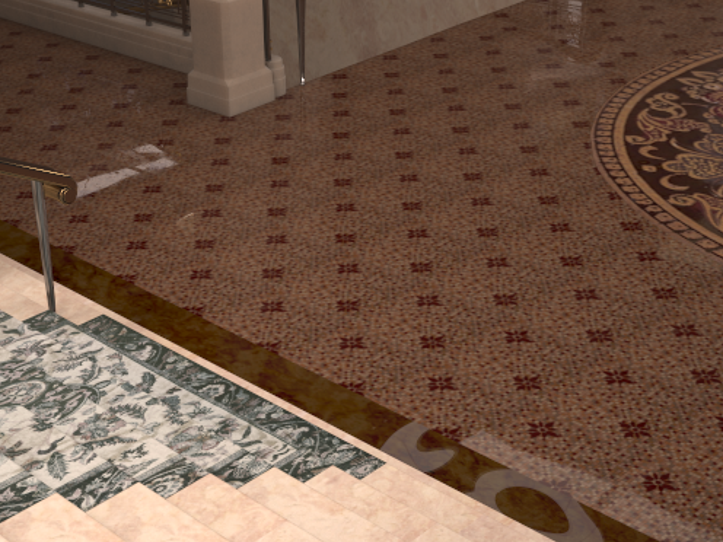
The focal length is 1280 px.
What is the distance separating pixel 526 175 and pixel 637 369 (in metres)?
2.25

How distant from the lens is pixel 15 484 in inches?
148

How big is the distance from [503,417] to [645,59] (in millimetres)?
5008

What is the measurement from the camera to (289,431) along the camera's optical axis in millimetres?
5228

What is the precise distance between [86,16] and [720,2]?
5230 millimetres

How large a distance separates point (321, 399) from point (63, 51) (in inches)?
223

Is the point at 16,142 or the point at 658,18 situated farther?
the point at 658,18

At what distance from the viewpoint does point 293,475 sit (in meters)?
4.71

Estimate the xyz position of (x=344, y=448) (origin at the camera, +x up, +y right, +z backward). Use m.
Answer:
(-0.71, -0.07, -5.13)

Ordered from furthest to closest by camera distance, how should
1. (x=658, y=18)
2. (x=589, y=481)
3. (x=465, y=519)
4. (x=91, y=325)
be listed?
(x=658, y=18) → (x=91, y=325) → (x=589, y=481) → (x=465, y=519)

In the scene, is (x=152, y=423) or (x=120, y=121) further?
(x=120, y=121)

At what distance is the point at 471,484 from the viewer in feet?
17.0

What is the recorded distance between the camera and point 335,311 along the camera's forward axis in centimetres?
645

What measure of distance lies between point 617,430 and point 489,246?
1.79 meters

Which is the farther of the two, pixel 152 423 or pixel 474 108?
pixel 474 108

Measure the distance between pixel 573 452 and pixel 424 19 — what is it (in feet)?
29.1

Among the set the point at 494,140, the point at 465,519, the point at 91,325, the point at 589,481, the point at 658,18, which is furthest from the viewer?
the point at 658,18

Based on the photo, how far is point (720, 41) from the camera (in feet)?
33.5

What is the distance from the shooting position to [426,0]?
1348 cm

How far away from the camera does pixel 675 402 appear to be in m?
5.72

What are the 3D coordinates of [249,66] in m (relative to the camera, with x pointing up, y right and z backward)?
(1.42, -0.78, -8.96)

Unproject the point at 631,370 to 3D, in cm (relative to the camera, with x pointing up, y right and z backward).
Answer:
(-45, 121, -595)

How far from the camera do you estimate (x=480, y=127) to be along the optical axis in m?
8.68
